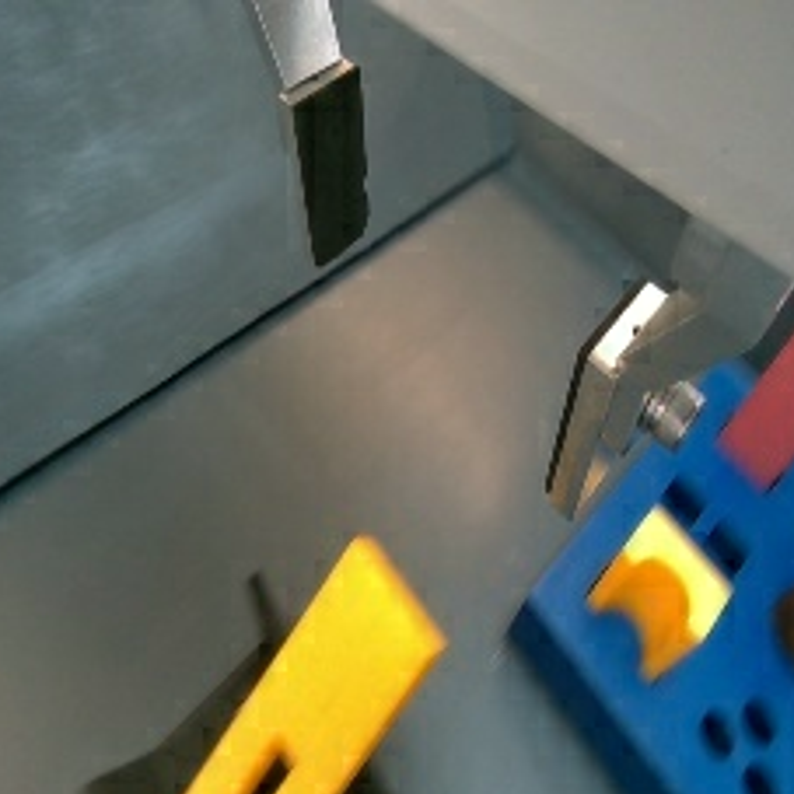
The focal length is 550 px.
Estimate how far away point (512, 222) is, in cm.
52.7
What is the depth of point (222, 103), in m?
0.41
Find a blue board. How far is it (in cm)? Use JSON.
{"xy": [757, 774], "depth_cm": 28.8}
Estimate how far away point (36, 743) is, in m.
0.29
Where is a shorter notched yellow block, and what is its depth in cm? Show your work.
Position in the image: (365, 641)
Opposite edges: (253, 698), (357, 767)
Size in pixels = √((357 - 253)² + (767 - 698)²) = 125 px
Real size ≈ 5.6 cm
Distance from the camera = focal length × real size / size in pixels = 550 × 5.6 / 125 = 24.6 cm
